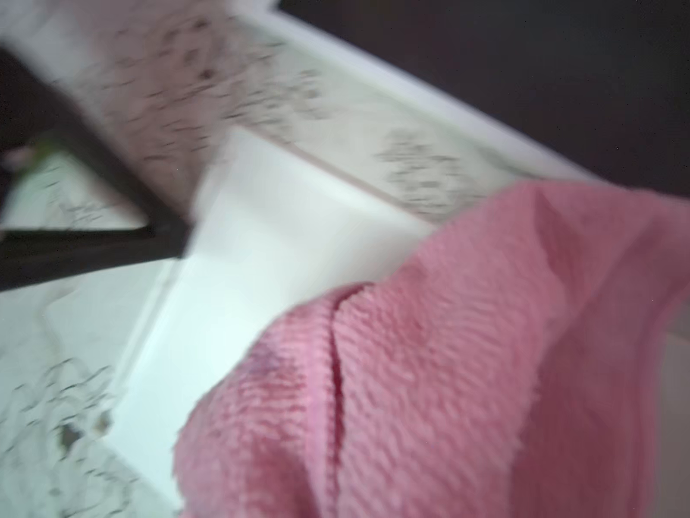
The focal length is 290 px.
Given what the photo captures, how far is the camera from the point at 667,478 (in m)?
0.10

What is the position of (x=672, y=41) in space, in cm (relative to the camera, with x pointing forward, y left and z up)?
(10.9, -11.6, 7.2)

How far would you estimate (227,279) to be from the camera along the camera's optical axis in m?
0.13

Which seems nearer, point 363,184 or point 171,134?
point 363,184

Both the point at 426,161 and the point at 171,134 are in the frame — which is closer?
the point at 426,161

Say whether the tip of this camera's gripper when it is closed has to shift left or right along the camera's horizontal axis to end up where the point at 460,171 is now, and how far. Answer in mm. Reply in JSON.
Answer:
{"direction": "right", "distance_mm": 52}

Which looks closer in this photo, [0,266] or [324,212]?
[0,266]

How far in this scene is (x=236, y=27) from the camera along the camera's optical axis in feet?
0.48

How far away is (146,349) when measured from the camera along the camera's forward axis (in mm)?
139

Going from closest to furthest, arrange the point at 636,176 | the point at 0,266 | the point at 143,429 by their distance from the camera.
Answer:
the point at 0,266, the point at 636,176, the point at 143,429

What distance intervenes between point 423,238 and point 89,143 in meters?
0.12

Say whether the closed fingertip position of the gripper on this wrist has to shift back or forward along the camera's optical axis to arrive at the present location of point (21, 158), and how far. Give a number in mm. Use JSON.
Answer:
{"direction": "back", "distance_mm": 18}

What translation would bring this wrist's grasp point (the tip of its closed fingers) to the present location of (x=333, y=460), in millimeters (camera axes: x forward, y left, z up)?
(-44, -3, 16)

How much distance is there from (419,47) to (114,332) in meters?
0.19

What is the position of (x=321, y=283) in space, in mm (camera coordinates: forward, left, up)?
(126, 11, -10)

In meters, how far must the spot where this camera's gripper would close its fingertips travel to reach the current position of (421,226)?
0.08

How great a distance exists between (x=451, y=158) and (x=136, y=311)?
0.16 m

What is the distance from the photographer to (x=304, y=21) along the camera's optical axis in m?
0.14

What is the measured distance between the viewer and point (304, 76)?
0.14 meters

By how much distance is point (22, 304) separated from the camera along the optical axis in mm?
157

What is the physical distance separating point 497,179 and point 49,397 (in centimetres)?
24.1

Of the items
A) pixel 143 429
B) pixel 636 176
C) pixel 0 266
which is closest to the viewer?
pixel 0 266

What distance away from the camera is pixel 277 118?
0.452 feet

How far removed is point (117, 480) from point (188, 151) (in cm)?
15.5

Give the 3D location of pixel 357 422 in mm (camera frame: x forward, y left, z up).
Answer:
(53, -2, -27)

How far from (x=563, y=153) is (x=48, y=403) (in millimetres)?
266

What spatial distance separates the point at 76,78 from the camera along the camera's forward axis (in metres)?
0.17
